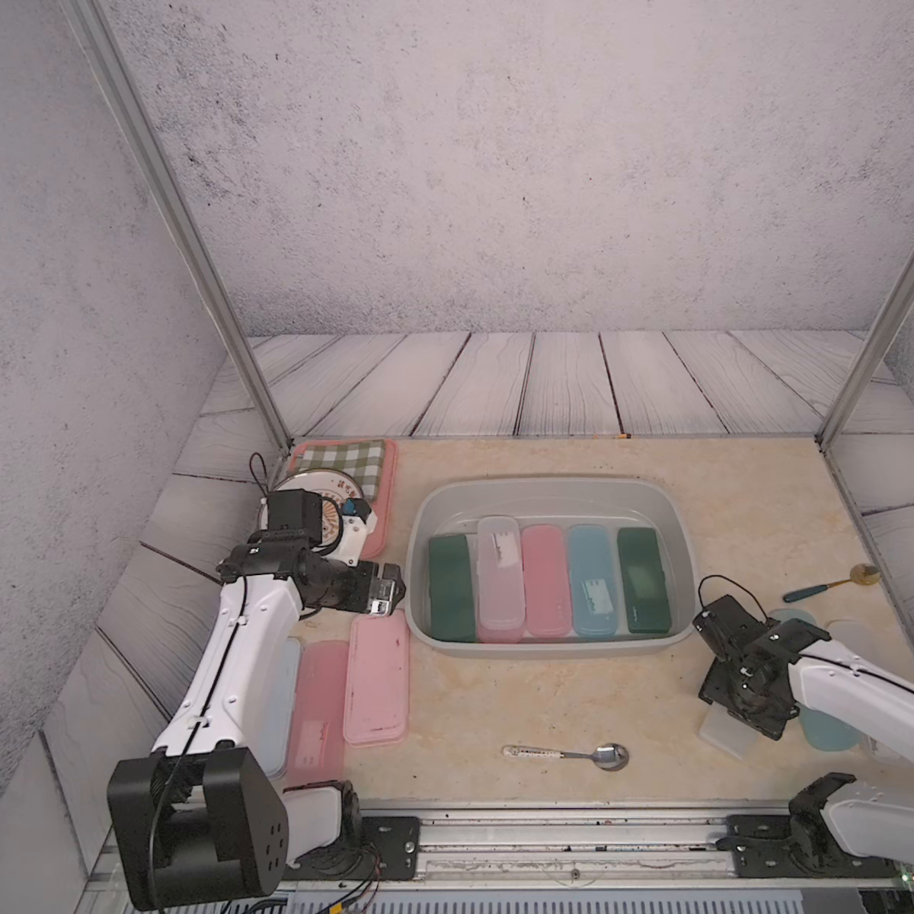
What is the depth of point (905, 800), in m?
0.564
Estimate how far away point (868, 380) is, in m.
1.119
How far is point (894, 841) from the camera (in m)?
0.552
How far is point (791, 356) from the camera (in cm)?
112.5
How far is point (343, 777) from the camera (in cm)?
81.4
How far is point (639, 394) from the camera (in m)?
1.190
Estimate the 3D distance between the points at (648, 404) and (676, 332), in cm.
17.9
